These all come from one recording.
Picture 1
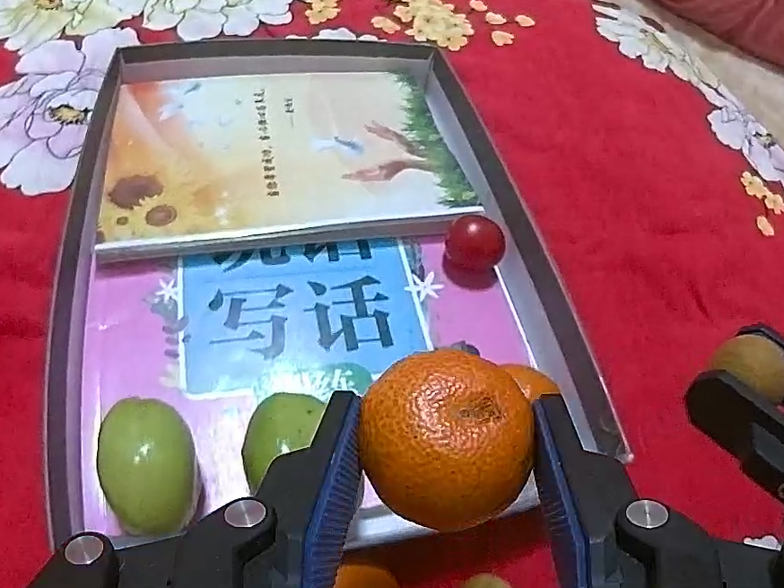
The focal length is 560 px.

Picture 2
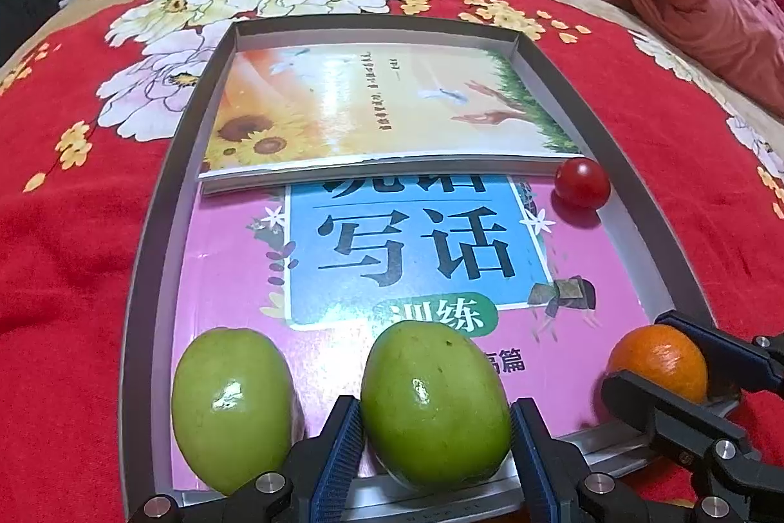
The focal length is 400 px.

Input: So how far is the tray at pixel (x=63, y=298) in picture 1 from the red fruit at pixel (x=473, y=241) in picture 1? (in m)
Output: 0.196
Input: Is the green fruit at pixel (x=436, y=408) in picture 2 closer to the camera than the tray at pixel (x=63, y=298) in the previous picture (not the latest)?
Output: Yes
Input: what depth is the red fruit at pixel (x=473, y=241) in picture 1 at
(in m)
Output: 0.277
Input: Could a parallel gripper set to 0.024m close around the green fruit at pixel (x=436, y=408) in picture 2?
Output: No
